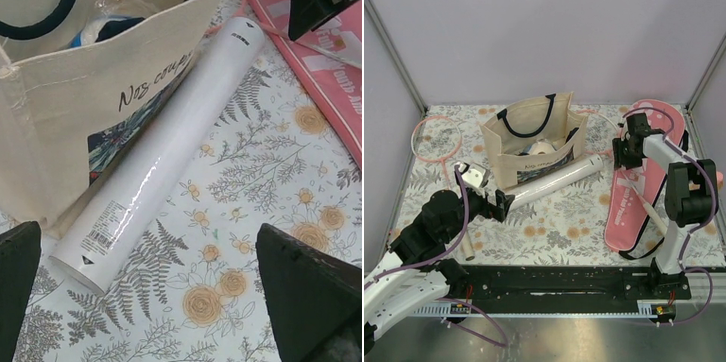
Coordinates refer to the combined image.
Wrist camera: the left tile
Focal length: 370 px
What's the depth to pixel column 181, row 261? -> 15.8 inches.
Is the beige tote bag at column 7, row 95 further back in the scene than the long white tube at column 159, row 157? Answer yes or no. -> No.
From where this photo was taken, how far away is pixel column 214, row 360? -> 14.2 inches.
Pixel column 358, row 350 or pixel column 290, row 254: which one is nearer the camera? -> Pixel column 358, row 350.
Tell me how much more distant pixel column 304, row 206 is than pixel column 114, row 262. -> 4.4 inches.
